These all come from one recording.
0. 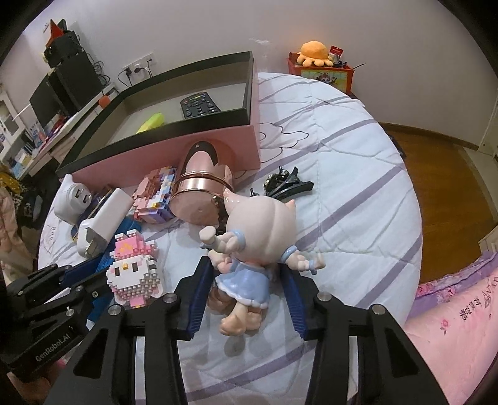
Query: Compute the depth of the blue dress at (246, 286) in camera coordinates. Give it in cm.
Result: 9.5 centimeters
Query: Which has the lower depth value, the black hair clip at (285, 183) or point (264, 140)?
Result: the black hair clip at (285, 183)
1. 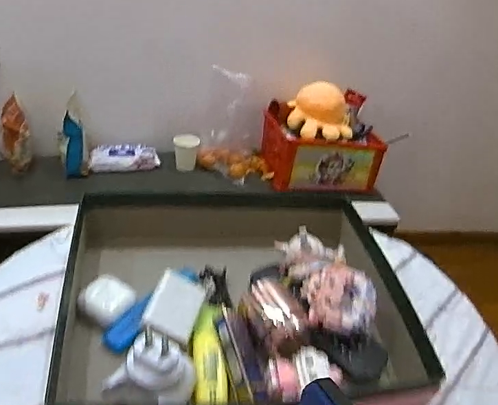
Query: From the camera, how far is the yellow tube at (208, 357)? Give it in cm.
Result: 30.0 centimeters
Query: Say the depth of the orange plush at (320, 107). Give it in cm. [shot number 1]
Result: 113.9 centimeters
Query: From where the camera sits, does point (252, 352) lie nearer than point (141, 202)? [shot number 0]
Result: yes
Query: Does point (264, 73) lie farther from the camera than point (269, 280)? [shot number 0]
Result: yes
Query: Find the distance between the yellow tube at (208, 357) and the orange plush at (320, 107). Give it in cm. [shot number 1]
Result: 94.7 centimeters
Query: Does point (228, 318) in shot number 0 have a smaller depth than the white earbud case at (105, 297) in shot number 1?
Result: yes
